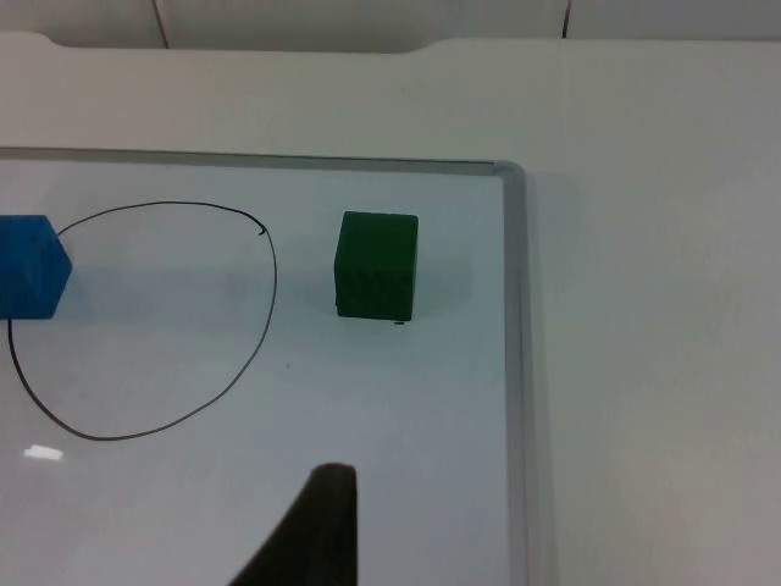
Of right or left, which half of the picture lacks the blue cube at (33, 259)? Answer: right
Suppose the blue cube at (33, 259) stays put and the green cube at (375, 261) is blown away from it. Would the green cube at (375, 261) drift to the right in the photo? Answer: yes
